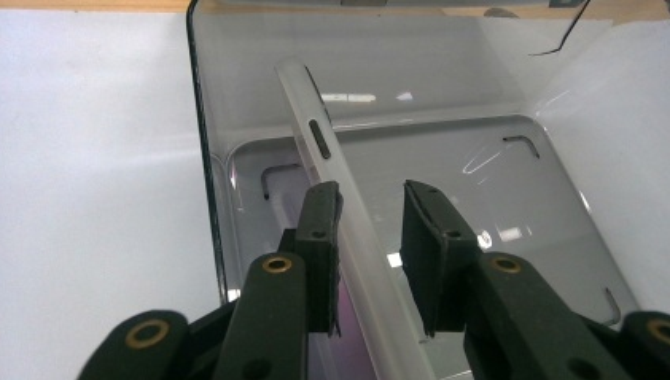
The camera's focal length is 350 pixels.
The camera depth at point (81, 96) is 7 inches.
Between point (548, 118) and point (557, 253), the one that lies farther from the camera is point (548, 118).
A straight line from point (548, 118) to point (557, 253) would be 4 inches long.
In camera coordinates, point (229, 147) has a depth of 8 inches.
Point (549, 234) sits 8 inches from the camera.
